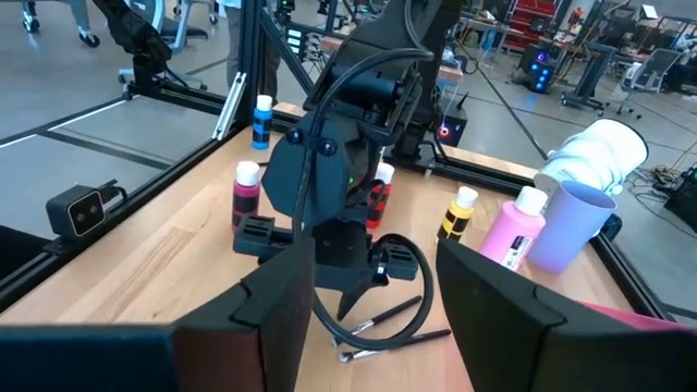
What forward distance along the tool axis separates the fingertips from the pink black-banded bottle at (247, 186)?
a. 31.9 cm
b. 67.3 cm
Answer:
a.
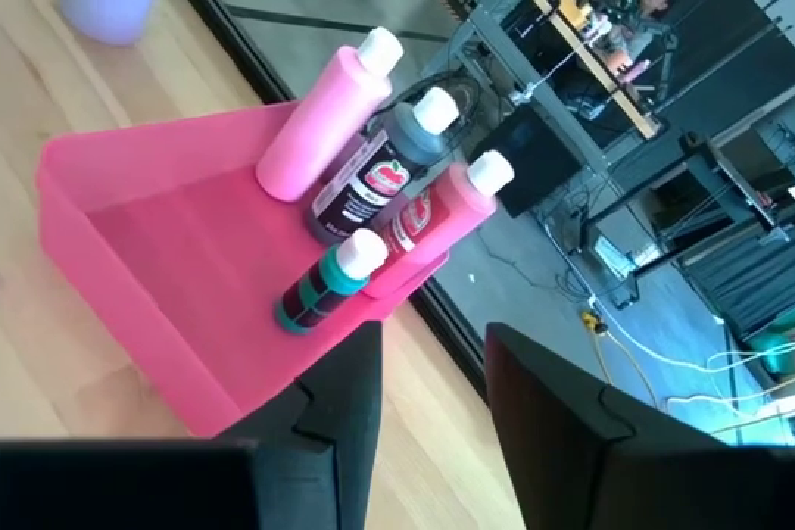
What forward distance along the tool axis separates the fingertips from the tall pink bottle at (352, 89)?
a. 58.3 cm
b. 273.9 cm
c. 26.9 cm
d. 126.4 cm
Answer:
c.
